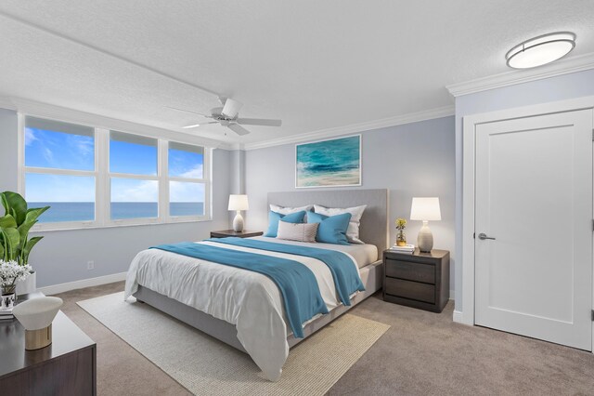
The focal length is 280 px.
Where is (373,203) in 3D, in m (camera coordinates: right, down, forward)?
(1.16, 0.08, 4.25)

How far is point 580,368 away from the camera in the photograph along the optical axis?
215cm

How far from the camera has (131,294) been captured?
3.37 metres

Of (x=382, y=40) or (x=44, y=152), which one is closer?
(x=382, y=40)

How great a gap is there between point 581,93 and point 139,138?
5599 mm

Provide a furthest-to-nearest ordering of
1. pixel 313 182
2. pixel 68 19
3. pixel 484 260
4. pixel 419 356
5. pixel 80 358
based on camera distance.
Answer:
pixel 313 182
pixel 484 260
pixel 419 356
pixel 68 19
pixel 80 358

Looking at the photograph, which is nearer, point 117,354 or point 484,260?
point 117,354

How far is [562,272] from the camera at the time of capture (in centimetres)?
251

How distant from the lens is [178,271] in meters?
2.82

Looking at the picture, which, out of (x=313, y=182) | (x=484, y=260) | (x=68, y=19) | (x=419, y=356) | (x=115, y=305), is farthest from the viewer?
(x=313, y=182)

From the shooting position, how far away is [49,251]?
3.75 meters

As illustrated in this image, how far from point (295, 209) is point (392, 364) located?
9.80 ft

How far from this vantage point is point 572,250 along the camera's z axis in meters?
2.46

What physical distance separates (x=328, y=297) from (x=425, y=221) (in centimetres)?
172

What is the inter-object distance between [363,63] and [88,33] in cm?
219

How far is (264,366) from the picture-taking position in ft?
6.72

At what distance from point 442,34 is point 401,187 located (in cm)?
232

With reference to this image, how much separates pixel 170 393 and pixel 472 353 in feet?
7.82

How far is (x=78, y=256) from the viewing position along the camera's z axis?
13.2 ft

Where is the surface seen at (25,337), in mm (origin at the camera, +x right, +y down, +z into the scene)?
(-1394, 717, 1439)

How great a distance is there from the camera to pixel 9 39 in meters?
2.14

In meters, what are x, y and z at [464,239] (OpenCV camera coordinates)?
(1.77, 0.44, 2.96)

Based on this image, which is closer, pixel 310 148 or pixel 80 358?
pixel 80 358
